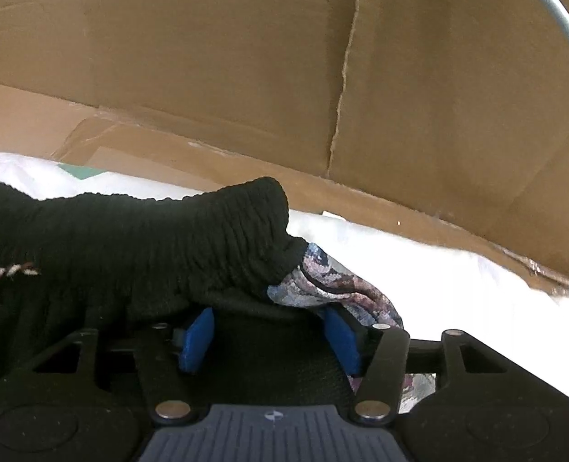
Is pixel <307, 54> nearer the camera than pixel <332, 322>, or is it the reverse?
pixel <332, 322>
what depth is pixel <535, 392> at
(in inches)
2 inches
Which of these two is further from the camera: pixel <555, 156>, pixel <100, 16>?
pixel <100, 16>
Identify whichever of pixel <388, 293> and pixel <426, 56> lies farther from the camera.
pixel <388, 293>
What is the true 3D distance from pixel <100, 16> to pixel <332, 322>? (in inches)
9 inches
